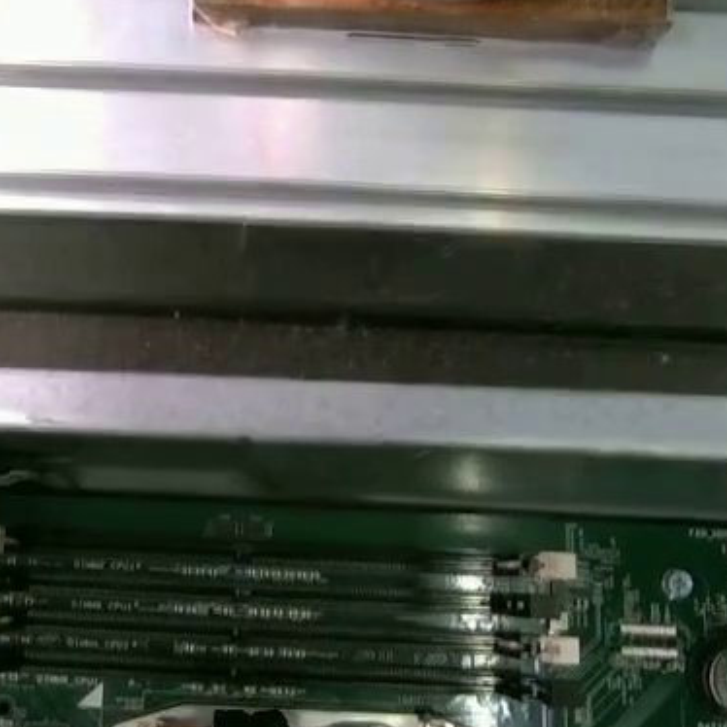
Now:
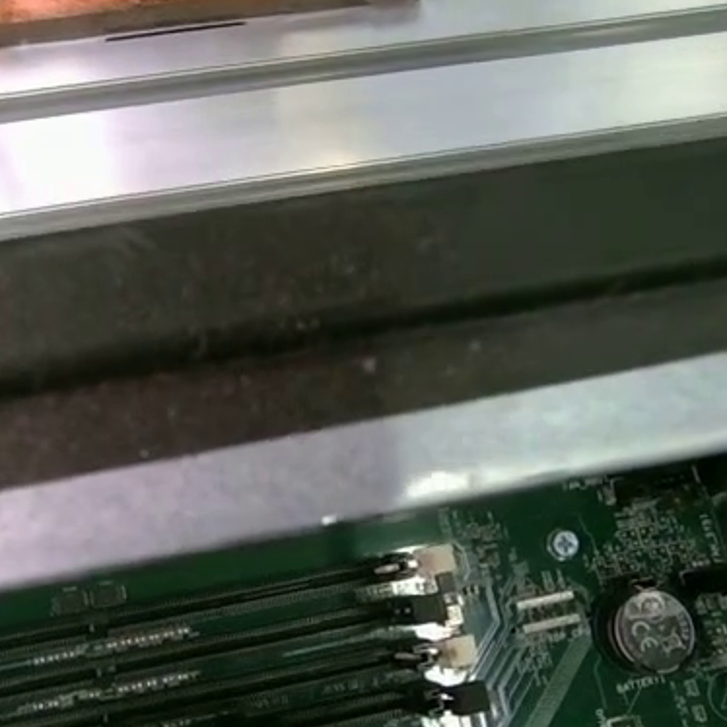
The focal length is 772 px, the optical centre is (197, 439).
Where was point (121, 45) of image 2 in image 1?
[360, 43]
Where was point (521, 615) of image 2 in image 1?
[623, 637]
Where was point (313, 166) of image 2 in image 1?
[515, 188]
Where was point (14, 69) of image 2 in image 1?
[260, 47]
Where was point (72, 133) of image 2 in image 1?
[300, 116]
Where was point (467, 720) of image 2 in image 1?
[551, 715]
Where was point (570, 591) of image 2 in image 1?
[674, 628]
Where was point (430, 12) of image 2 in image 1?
[659, 60]
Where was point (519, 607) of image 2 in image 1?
[623, 630]
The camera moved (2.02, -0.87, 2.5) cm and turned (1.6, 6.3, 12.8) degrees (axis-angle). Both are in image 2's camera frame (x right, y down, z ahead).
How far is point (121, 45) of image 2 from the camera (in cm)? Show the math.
In image 1: (360, 43)
Lens distortion: small
Without the rotation = (360, 43) rotated by (-1.6, -6.3, -12.8) degrees = (186, 58)
Shift in x = 186 − 121 = 65 px
Pixels from centre = 186 − 197 = -11 px
Depth = (focal length × move right − pixels from centre × move ahead) ÷ shift = (772 × 2.02 − (-11) × 2.5) ÷ 65 = (1559.44 − (-27.5)) ÷ 65 = 1586.94 ÷ 65 = 24.4 cm
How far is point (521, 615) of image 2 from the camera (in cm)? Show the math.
In image 1: (623, 637)
Lens distortion: small
Without the rotation = (623, 637) rotated by (-1.6, -6.3, -12.8) degrees = (554, 563)
Shift in y = 563 − 615 = -52 px
Pixels from centre = 563 − 439 = 124 px
Depth = (focal length × move down − pixels from centre × move ahead) ÷ shift = (772 × (-0.87) − 124 × 2.5) ÷ (-52) = (-671.64 − 310) ÷ (-52) = -981.64 ÷ (-52) = 18.9 cm
